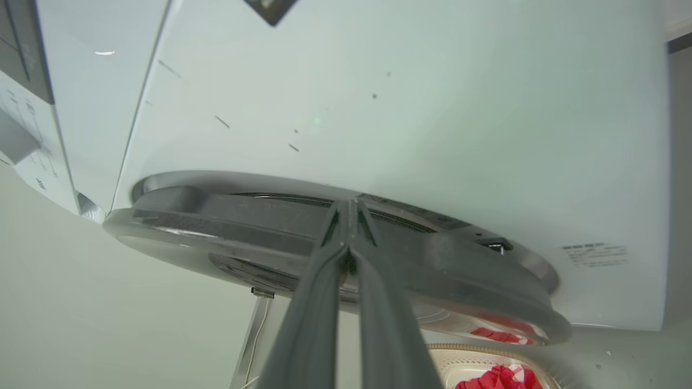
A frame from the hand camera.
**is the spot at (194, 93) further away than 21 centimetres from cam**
nope

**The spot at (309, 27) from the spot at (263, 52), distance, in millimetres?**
around 20 millimetres

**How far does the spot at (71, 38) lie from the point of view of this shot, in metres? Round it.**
around 0.10 metres

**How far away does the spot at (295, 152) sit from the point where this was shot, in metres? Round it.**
around 0.13 metres

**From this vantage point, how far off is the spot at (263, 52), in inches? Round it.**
around 4 inches

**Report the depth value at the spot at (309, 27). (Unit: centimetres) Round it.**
around 8 centimetres

